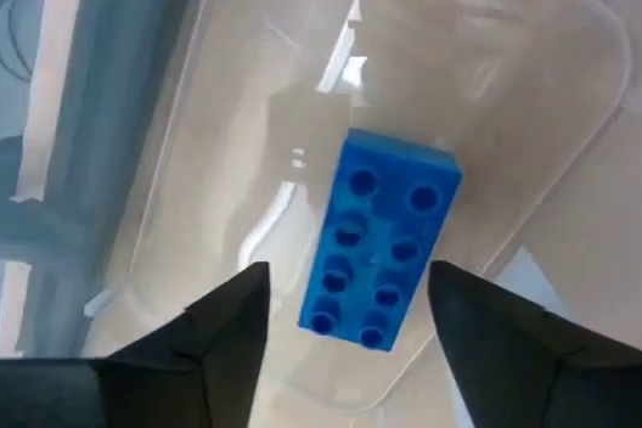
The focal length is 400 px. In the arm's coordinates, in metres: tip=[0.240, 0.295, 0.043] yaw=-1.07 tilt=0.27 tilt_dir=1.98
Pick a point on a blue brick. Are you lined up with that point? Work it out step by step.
Blue brick: pixel (378, 238)
Where the gripper would land: (351, 275)
Error right in the picture ≈ 0.008 m
Error up in the picture ≈ 0.012 m
Picture right, in the arm's axes = (cos(yaw), sin(yaw)) = (cos(-1.07), sin(-1.07)) = (0.480, -0.877)
Picture up, in the arm's axes = (-sin(yaw), cos(yaw)) = (0.877, 0.480)
Move = error right × picture right + error up × picture up = 0.008 × (0.480, -0.877) + 0.012 × (0.877, 0.480) = (0.014, -0.001) m
Goal = tip + move = (0.240, 0.295) + (0.014, -0.001) = (0.254, 0.294) m
Length of the move = √(0.014² + (-0.001)²) = 0.014 m
Lined up (within 0.02 m)? 0.014 < 0.02, so yes
